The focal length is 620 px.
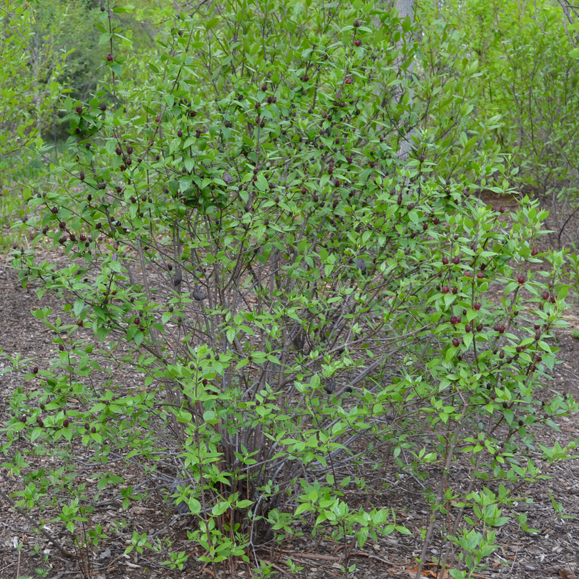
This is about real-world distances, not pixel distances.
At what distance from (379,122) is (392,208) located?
44cm

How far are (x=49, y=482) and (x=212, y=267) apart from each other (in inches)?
53.0

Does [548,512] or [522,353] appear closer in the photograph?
[522,353]

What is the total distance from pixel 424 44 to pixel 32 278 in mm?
2312

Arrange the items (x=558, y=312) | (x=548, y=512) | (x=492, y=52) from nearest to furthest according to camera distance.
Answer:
1. (x=558, y=312)
2. (x=548, y=512)
3. (x=492, y=52)

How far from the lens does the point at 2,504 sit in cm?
324

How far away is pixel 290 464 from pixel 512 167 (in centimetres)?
737

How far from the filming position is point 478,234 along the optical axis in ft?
7.19

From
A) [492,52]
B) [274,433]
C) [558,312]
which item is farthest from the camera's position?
[492,52]

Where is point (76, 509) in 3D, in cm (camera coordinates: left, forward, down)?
(88, 254, 90)

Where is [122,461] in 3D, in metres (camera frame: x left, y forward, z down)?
(0.97, 3.61, 1.00)

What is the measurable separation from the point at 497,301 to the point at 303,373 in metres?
4.67

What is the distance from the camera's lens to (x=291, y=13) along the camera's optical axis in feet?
10.1

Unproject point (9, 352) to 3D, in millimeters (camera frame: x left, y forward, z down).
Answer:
(2149, 4746, 484)

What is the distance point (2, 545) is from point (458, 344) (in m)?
2.33

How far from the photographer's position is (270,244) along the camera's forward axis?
2635 millimetres

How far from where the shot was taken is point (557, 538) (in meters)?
3.34

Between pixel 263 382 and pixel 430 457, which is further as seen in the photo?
pixel 263 382

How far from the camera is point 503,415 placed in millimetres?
2333

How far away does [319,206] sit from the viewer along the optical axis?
111 inches

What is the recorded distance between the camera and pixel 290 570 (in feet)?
9.46

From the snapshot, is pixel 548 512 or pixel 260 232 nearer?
pixel 260 232

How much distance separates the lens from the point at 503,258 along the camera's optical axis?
2313 millimetres
